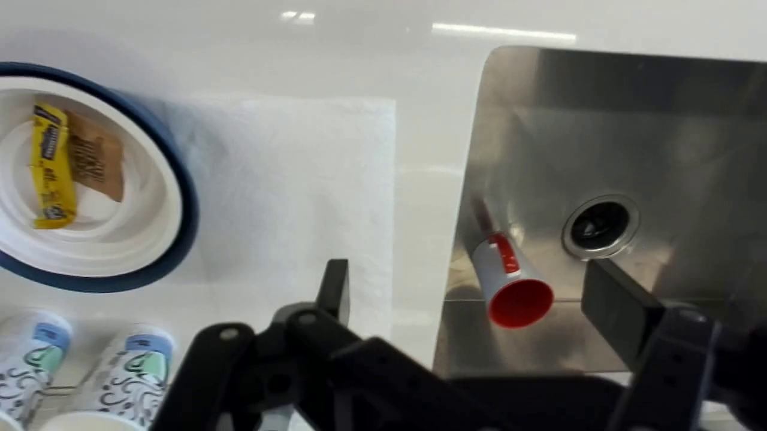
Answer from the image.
To bring the brown packet seen at (x=96, y=157) to the middle of the view, should the image content be dragged left or right?
1: right 2: left
1
Suppose I mirror this picture across its vertical axis. Would the yellow packet seen at (x=53, y=171) then appear on the right or left?
1: right 2: left
1
